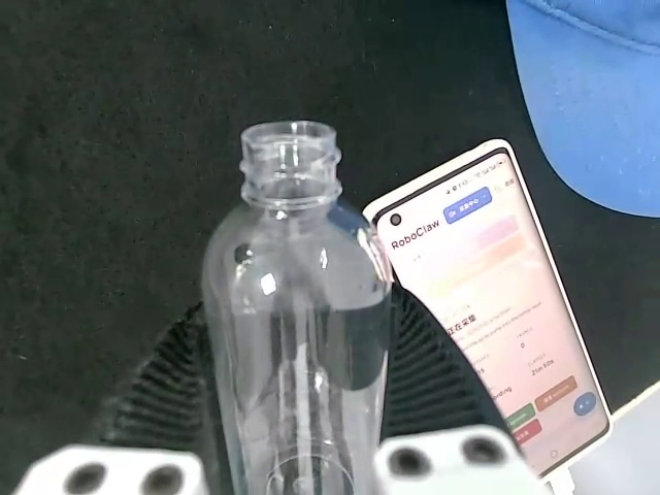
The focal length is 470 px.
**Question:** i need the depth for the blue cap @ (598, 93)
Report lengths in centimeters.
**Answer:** 19.9 centimeters

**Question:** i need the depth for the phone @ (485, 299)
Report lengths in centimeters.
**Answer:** 21.0 centimeters

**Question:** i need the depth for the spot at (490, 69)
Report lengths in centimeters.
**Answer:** 20.1 centimeters

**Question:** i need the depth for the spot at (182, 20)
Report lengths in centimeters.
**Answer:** 17.3 centimeters

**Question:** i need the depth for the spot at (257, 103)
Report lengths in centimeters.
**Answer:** 18.2 centimeters

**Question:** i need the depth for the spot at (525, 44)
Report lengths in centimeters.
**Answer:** 19.8 centimeters

